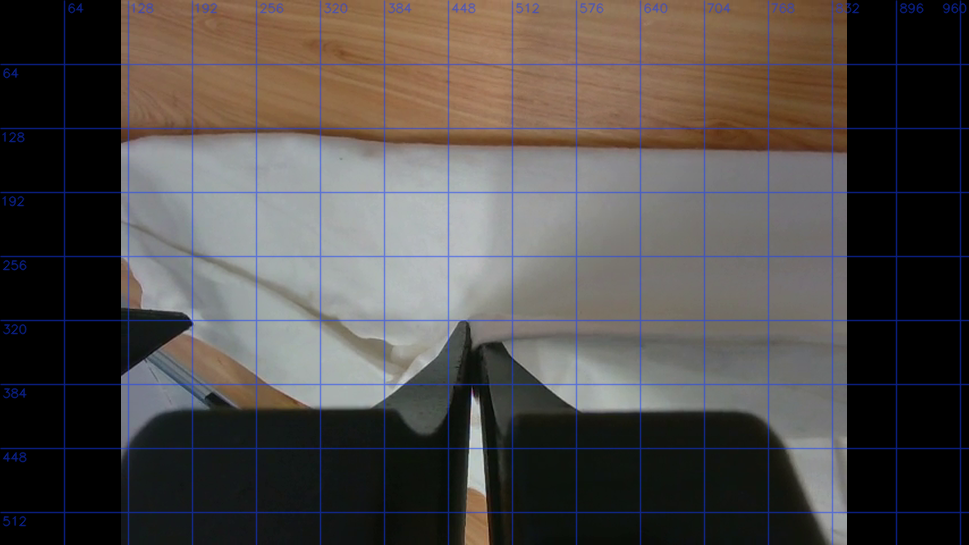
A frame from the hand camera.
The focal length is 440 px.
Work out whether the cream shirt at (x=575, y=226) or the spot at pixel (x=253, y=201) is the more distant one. The spot at pixel (x=253, y=201).
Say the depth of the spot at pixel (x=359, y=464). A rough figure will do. 31 millimetres.
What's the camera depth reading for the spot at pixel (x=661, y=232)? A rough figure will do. 137 millimetres.
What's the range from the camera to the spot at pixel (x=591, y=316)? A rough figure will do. 165 millimetres.
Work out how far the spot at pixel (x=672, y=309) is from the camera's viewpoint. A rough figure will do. 146 millimetres.
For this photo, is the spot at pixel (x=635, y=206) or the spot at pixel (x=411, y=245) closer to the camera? The spot at pixel (x=635, y=206).
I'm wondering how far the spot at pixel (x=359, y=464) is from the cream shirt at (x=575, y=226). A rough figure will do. 131 millimetres.
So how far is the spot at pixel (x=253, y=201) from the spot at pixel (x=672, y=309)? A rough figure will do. 234 millimetres.
